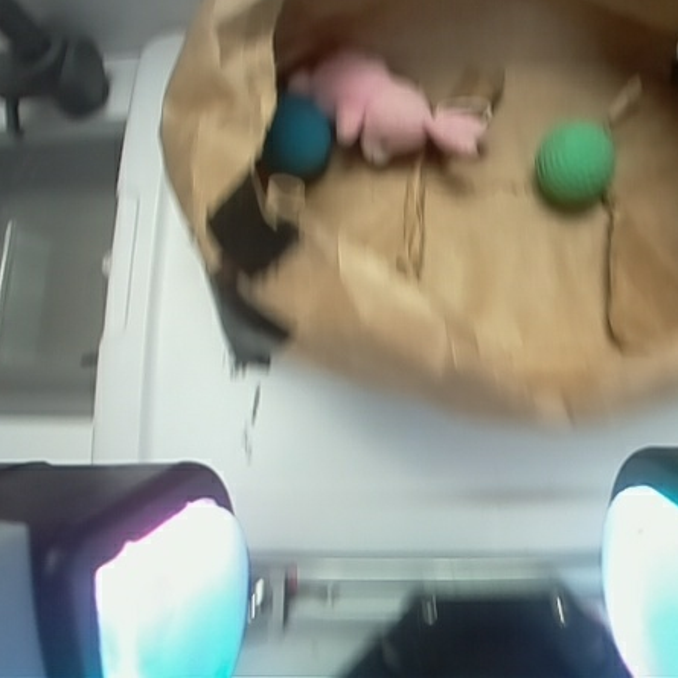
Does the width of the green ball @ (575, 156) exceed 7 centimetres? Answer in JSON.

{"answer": false}

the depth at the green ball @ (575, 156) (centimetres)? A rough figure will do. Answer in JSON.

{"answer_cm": 24}

